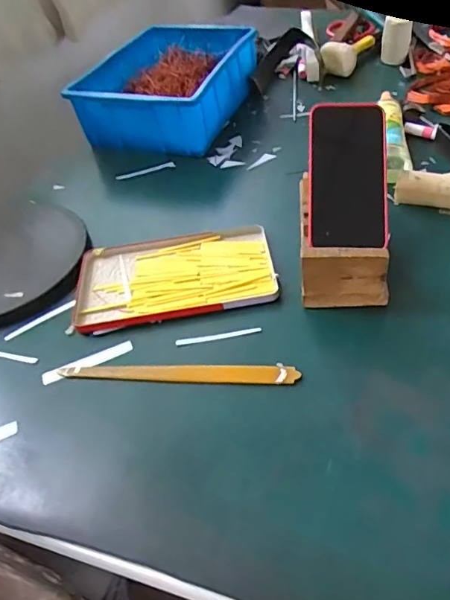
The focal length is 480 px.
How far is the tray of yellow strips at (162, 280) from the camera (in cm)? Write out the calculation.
Edges: (75, 298), (274, 268)
Physical size across the view ≈ 21.7 cm
Apparent size = sqrt((274 - 75)^2 + (298 - 268)^2) = 201 px
Depth = focal length * physical size / apparent size = 480 * 21.7 / 201 = 51.8 cm
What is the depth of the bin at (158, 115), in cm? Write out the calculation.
Edges: (62, 92), (248, 92)
Physical size across the view ≈ 29.7 cm
Apparent size = 248 - 62 = 186 px
Depth = focal length * physical size / apparent size = 480 * 29.7 / 186 = 76.6 cm
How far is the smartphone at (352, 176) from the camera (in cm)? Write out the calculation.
Edges: (347, 103), (347, 248)
Physical size across the view ≈ 15.1 cm
Apparent size = 248 - 103 = 145 px
Depth = focal length * physical size / apparent size = 480 * 15.1 / 145 = 50.0 cm
